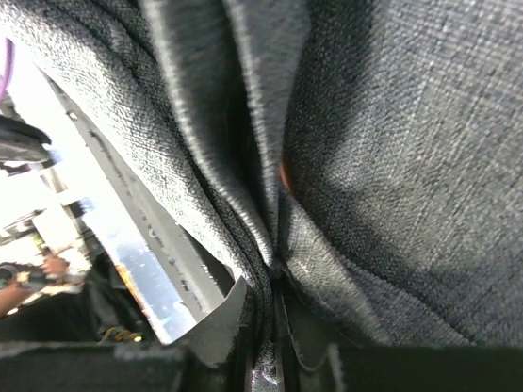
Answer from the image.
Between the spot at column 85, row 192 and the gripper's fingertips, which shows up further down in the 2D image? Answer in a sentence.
The gripper's fingertips are further down in the 2D image.
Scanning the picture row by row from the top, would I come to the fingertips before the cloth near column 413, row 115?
No.
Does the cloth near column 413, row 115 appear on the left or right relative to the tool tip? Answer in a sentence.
Relative to the gripper, the cloth near column 413, row 115 is on the right.
